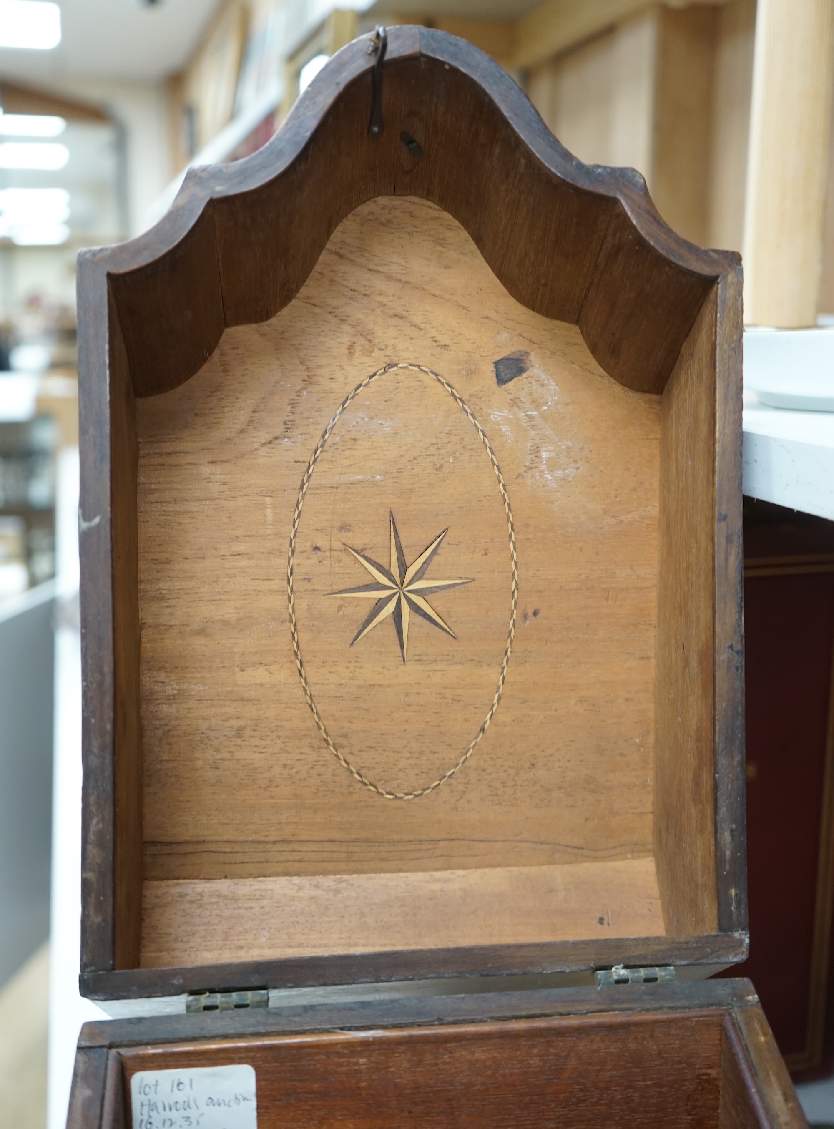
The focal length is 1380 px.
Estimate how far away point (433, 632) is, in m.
0.51
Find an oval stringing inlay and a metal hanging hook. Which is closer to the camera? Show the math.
Oval stringing inlay: pixel (402, 584), depth ≈ 50.7 cm
Metal hanging hook: pixel (377, 82), depth ≈ 43.8 cm
Depths: 43.8 < 50.7
Answer: metal hanging hook
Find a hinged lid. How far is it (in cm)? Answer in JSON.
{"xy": [411, 556], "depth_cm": 50.7}
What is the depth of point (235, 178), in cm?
43.2
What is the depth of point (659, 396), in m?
0.51
